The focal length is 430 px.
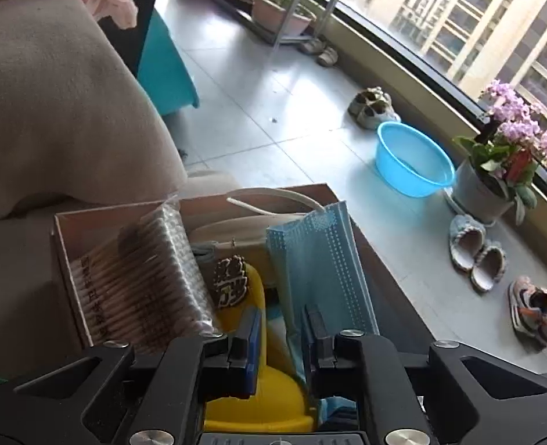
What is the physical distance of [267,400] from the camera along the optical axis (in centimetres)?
18.8

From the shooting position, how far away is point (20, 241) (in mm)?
256

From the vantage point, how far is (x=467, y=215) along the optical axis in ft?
4.86

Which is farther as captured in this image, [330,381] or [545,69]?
[545,69]

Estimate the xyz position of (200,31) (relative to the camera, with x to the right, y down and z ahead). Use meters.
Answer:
(-0.330, -0.856, 1.810)

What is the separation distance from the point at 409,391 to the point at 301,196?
0.778 feet

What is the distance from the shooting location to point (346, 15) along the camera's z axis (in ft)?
6.64

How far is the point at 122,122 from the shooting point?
24.9 cm

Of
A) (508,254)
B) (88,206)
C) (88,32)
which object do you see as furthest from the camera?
(508,254)

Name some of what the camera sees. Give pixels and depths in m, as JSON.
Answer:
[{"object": "blue mask", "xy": [322, 268], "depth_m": 0.213}, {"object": "box", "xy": [68, 231], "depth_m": 0.217}]

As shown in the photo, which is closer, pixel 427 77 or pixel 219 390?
pixel 219 390

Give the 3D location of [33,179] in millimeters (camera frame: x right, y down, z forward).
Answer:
(-152, -26, 244)

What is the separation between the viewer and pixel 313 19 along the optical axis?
2039mm

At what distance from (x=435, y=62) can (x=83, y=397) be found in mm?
2171

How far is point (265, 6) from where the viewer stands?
1930 mm

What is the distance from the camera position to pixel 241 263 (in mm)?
210

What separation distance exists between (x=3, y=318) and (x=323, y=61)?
6.670 ft

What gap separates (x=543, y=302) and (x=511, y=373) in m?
1.45
